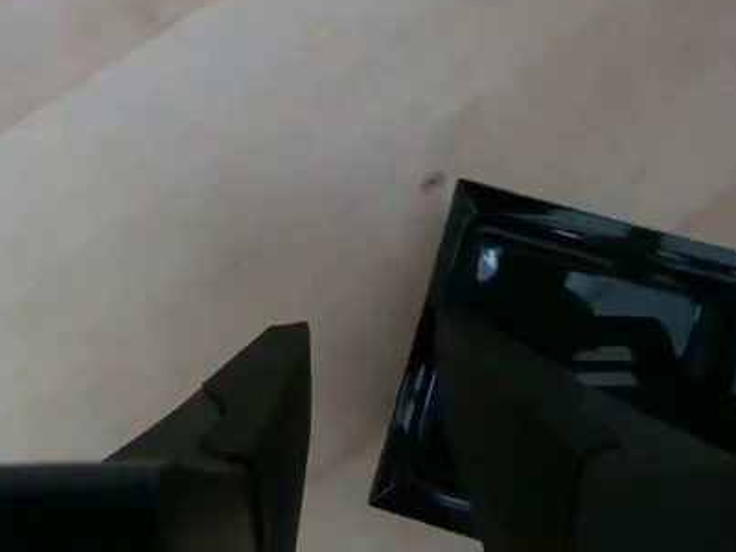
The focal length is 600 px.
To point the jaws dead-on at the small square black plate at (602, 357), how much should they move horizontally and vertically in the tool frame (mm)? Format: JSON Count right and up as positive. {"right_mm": 42, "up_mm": -3}
